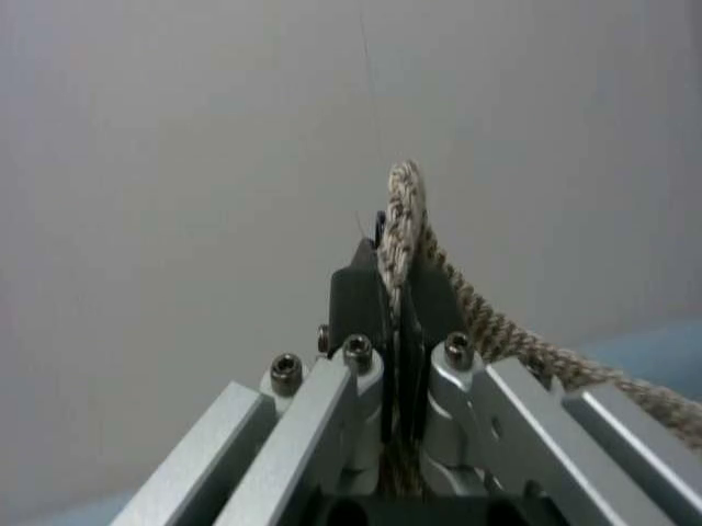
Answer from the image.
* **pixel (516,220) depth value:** 70 centimetres
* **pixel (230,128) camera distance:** 63 centimetres
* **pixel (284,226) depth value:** 65 centimetres
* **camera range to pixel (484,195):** 70 centimetres
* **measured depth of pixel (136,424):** 62 centimetres
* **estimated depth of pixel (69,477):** 60 centimetres
